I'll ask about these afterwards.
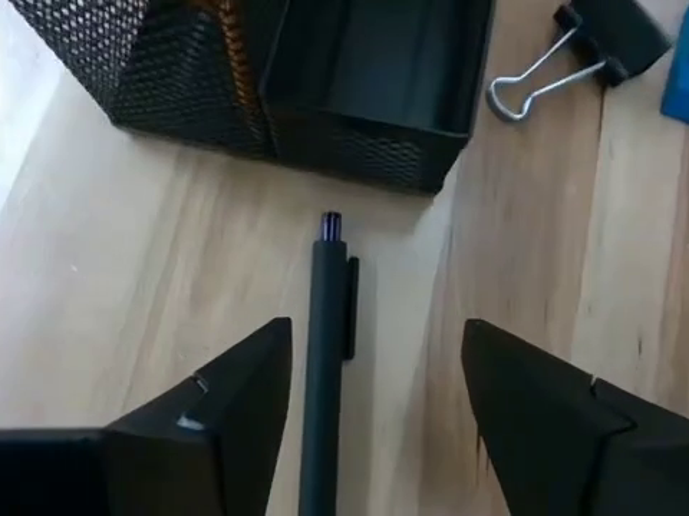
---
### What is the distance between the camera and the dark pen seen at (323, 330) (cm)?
~13.0 cm

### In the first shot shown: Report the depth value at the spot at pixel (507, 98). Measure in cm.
~15.5 cm

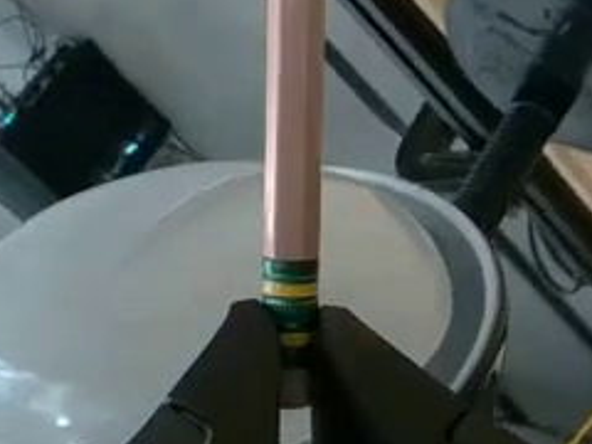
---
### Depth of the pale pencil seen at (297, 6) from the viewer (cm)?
~9.4 cm

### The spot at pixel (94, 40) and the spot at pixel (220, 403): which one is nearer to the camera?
The spot at pixel (220, 403)

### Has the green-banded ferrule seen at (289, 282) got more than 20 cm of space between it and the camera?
No

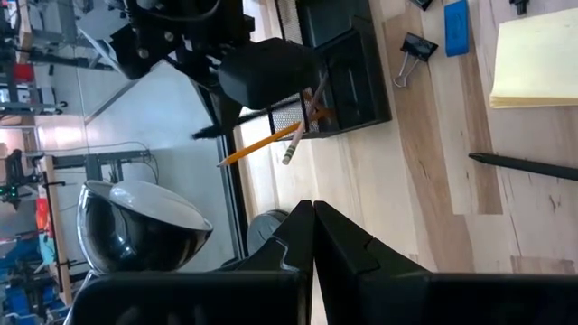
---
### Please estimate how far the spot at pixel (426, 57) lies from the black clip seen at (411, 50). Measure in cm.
~1.9 cm

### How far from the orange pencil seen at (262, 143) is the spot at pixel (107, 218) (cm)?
~16.5 cm

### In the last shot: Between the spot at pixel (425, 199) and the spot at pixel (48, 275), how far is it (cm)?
~324.3 cm

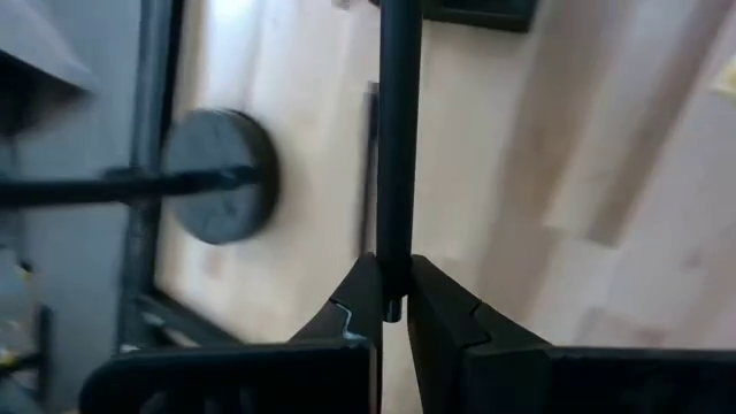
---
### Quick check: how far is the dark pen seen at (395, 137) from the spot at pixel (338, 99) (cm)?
~22.7 cm

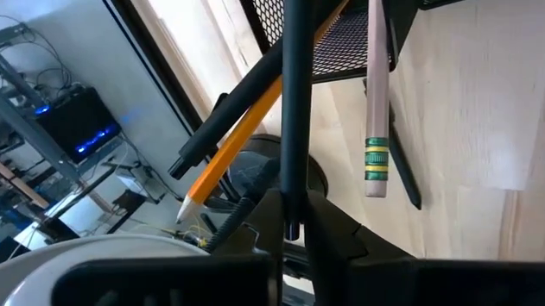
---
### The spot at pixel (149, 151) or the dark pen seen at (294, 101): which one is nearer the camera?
The dark pen seen at (294, 101)

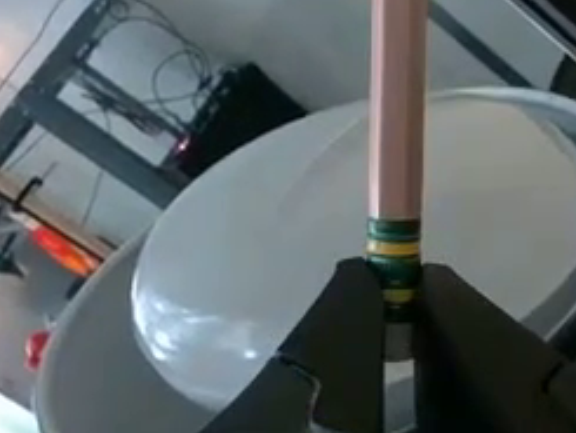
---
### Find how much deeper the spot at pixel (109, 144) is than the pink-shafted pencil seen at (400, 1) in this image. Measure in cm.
~277.2 cm

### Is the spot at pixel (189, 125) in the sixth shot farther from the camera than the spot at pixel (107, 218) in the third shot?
Yes

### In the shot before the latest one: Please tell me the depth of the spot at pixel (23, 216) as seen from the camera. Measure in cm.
~239.0 cm

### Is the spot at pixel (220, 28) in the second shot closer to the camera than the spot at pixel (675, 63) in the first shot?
No

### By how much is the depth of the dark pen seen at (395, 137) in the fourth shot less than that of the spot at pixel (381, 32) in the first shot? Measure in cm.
6.4 cm

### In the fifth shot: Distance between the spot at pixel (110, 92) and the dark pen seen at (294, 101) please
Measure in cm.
~261.3 cm

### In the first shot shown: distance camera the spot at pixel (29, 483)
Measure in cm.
~3.4 cm

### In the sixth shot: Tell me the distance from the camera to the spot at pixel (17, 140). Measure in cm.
~309.4 cm

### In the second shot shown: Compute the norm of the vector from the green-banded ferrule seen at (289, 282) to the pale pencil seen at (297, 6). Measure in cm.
~3.3 cm

